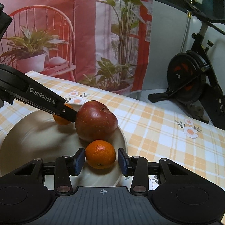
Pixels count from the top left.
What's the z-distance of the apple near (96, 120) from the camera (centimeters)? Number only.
16.8
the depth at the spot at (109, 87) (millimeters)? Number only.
810
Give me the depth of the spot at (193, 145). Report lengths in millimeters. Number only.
213
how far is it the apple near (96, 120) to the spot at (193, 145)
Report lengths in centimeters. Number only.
19.6
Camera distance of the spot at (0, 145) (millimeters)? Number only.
174
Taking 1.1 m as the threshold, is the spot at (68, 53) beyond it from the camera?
No
